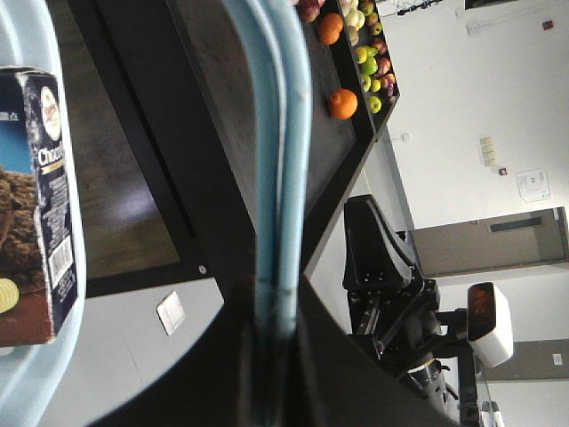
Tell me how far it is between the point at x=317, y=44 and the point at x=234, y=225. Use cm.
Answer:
Around 99.4 cm.
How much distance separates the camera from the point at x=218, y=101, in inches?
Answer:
30.4 in.
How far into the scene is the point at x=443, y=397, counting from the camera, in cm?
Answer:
Roughly 36.4 cm.
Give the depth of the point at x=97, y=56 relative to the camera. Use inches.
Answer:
Approximately 24.4 in.
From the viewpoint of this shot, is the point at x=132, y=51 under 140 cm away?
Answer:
yes
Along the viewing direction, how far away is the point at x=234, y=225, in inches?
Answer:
Close to 25.3 in.
